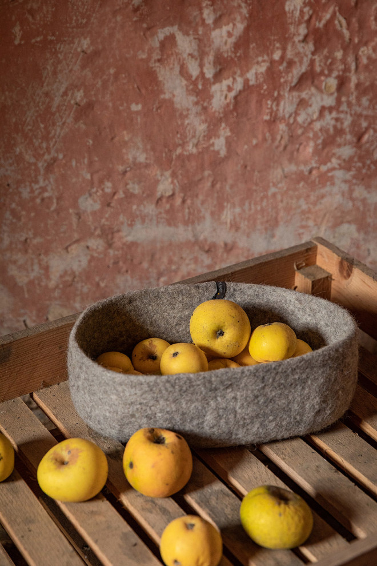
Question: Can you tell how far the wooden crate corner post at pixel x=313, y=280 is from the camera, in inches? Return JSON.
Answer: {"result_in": 46.3}

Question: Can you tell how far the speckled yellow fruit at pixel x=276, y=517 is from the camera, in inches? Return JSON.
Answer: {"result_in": 31.7}

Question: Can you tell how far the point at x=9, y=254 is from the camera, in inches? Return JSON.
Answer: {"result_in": 53.5}

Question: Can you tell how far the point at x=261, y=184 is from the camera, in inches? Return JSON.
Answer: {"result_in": 56.2}

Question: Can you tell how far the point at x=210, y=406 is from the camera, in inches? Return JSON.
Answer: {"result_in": 34.8}

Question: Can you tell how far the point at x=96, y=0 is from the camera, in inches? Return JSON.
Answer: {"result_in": 48.0}

